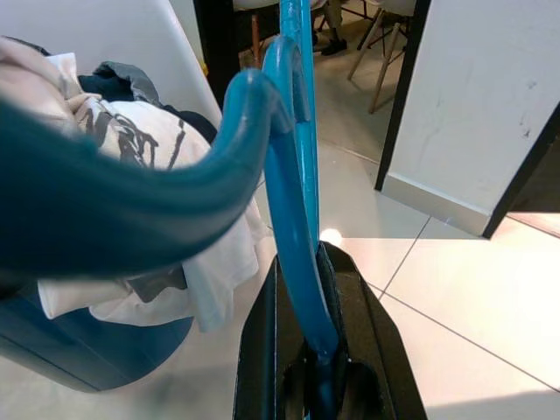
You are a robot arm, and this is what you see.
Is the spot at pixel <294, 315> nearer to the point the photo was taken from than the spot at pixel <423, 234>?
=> yep
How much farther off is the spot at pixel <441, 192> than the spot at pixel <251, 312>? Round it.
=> 37 inches
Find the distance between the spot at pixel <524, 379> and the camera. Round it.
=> 31 inches
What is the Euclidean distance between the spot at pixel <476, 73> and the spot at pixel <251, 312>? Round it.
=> 37 inches
